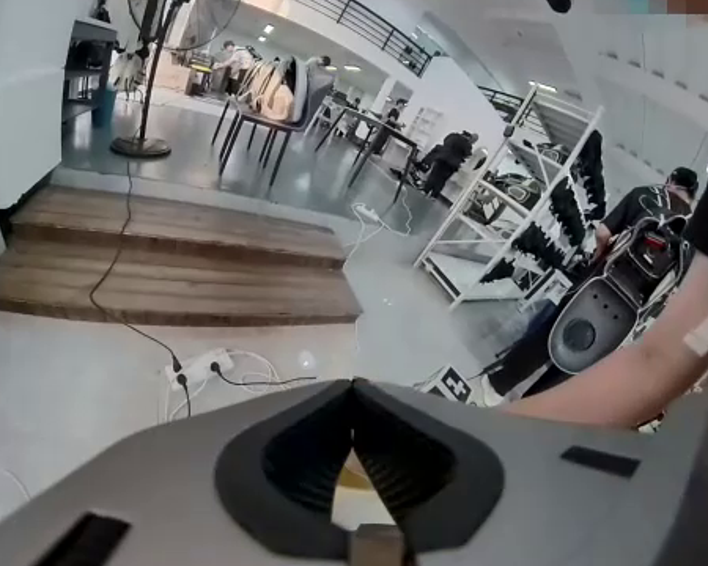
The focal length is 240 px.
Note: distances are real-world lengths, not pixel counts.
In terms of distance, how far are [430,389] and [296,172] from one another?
6.706ft

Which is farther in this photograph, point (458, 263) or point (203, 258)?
point (458, 263)

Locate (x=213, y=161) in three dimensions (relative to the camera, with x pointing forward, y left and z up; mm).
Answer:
(1383, 989, 845)

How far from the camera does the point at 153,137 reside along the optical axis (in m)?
1.259

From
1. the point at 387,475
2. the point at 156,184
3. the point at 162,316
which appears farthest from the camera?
the point at 156,184

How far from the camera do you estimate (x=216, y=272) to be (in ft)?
3.302

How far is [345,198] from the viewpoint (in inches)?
76.32

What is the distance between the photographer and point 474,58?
4519mm

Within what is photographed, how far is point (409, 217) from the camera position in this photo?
2.468 m

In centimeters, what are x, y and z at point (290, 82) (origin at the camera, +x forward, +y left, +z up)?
(108.2, 36.9, 116.6)

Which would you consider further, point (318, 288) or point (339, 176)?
point (339, 176)

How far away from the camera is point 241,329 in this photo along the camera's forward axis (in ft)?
3.223

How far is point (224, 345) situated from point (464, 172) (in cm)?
529.0

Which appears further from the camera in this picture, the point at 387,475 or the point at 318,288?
the point at 318,288

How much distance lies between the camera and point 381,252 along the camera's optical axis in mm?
2002

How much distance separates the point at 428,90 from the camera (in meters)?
4.749

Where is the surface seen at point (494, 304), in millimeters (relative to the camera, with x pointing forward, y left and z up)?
(2606, -1673, -271)

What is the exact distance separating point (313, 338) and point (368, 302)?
0.528m

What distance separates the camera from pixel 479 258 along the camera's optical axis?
2.919 m

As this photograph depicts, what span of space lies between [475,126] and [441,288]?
4.385 meters

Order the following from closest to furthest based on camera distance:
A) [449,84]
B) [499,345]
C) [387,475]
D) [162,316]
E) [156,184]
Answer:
[387,475]
[162,316]
[156,184]
[499,345]
[449,84]

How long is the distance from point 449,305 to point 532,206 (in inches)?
42.81

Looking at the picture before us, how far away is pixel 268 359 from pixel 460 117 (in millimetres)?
6020
